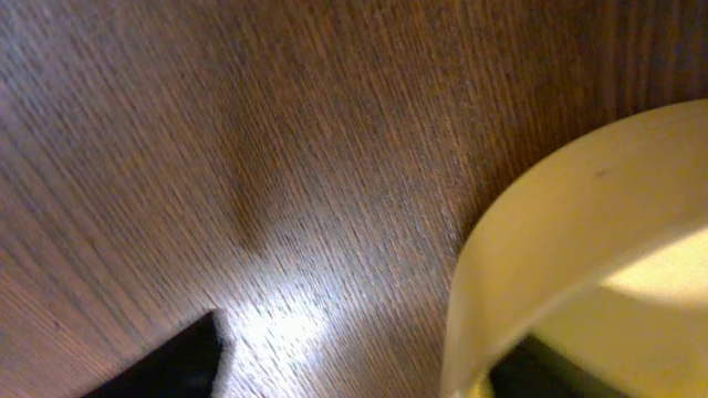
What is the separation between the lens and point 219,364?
0.288ft

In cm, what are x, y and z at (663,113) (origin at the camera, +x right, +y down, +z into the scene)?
(6.6, -1.9, 7.6)

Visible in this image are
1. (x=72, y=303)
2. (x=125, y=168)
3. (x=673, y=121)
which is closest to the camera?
(x=673, y=121)

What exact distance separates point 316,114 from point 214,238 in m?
0.048

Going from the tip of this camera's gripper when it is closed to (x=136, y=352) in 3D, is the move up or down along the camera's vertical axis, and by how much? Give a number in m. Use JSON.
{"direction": "down", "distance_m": 0.022}

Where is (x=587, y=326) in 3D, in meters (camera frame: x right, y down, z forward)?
(0.069, 0.038, 0.106)

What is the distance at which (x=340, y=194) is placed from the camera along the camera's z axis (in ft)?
0.305

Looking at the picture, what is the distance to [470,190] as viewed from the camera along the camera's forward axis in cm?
9.0

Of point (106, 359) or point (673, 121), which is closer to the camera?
point (673, 121)

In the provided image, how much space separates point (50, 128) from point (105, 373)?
0.100m

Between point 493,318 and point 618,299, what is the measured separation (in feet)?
0.182

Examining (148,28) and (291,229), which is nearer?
(148,28)

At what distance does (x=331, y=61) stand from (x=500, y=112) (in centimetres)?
3.9

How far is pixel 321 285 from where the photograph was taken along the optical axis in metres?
0.109

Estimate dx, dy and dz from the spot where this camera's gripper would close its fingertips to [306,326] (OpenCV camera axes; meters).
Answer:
(-0.015, 0.008, 0.023)

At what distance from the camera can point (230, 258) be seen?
4.15 inches

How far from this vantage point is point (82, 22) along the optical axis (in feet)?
0.249

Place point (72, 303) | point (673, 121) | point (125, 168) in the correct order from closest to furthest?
point (673, 121), point (125, 168), point (72, 303)

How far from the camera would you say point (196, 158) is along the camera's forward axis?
0.296 ft

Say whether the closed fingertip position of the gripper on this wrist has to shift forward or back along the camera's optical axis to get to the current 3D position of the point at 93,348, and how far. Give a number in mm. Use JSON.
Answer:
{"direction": "forward", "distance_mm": 35}

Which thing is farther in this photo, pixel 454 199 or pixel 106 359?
pixel 106 359

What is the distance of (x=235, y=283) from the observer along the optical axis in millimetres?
110

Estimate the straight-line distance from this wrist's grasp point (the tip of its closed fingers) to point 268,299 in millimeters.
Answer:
32

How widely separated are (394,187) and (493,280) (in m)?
0.032

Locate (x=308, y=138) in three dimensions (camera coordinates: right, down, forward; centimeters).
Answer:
(-1.1, -1.5, 8.6)

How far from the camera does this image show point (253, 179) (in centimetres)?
9.2

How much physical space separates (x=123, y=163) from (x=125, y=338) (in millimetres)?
71
